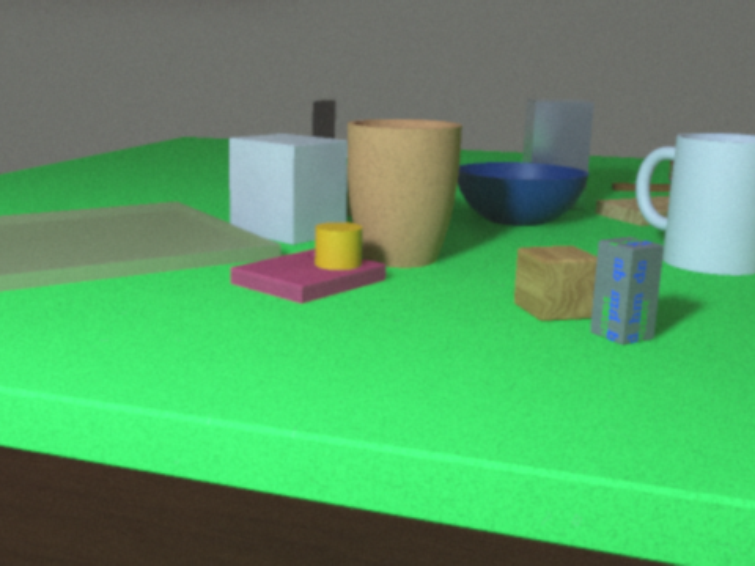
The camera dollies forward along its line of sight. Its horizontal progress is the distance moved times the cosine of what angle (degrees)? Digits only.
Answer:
15
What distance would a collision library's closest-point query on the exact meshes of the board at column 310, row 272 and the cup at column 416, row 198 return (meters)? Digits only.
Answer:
0.024
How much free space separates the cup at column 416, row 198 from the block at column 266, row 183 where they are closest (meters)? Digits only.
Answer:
0.047
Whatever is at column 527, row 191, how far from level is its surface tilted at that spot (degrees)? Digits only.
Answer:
75
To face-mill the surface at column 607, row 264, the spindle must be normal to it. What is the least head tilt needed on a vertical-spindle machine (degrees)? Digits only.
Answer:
90
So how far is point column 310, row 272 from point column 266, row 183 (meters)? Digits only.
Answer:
0.159
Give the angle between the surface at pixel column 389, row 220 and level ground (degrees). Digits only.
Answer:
80
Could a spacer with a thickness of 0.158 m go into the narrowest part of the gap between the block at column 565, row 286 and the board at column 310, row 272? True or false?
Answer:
False
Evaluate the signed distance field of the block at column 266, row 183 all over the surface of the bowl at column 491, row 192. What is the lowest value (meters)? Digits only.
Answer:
0.112
